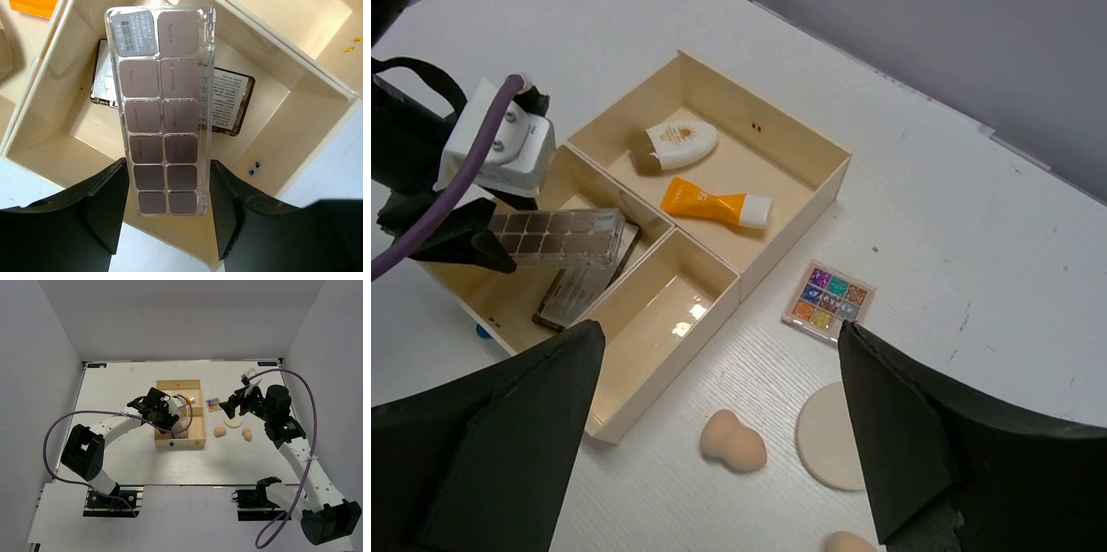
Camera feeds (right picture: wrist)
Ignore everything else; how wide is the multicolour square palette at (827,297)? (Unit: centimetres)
I'd put it at 6.5 centimetres.
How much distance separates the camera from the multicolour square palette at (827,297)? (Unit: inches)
Maybe 17.2 inches.
